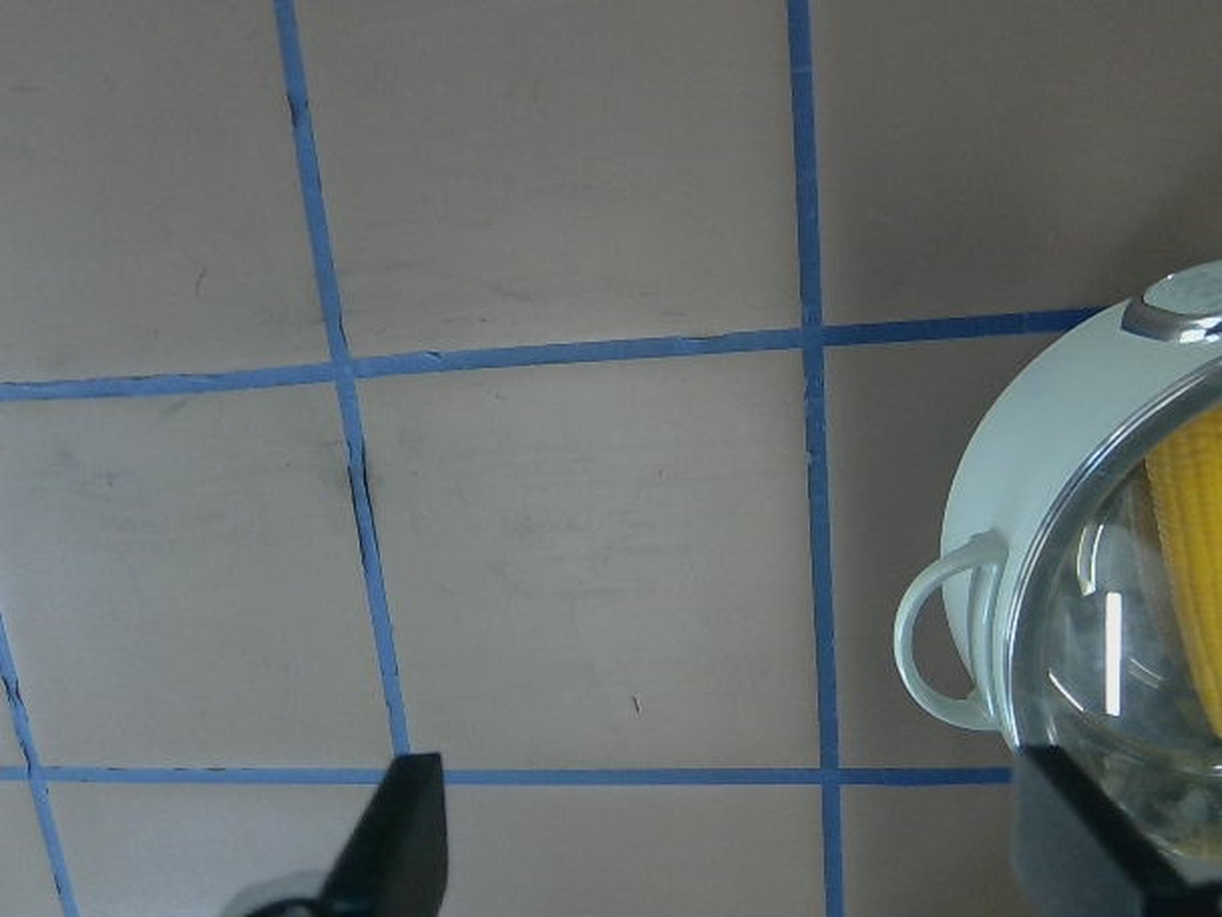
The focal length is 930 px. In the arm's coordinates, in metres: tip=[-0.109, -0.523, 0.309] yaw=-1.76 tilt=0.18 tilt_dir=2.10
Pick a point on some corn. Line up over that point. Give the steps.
Corn: at (1216, 475)
Going straight down, the gripper lands at: (759, 414)
Gap right in the picture ≈ 0.174 m
Gap up in the picture ≈ -0.001 m
Picture right, in the arm's axes = (cos(yaw), sin(yaw)) = (cos(-1.76), sin(-1.76)) = (-0.188, -0.982)
Picture up, in the arm's axes = (-sin(yaw), cos(yaw)) = (0.982, -0.188)
Move = gap right × picture right + gap up × picture up = 0.174 × (-0.188, -0.982) + (-0.001) × (0.982, -0.188) = (-0.034, -0.171) m
New position = tip + move = (-0.109, -0.523) + (-0.034, -0.171) = (-0.143, -0.694) m
Distance to move = √((-0.034)² + (-0.171)²) = 0.174 m
Lined up already (within 0.02 m)? 0.174 ≥ 0.02, so no
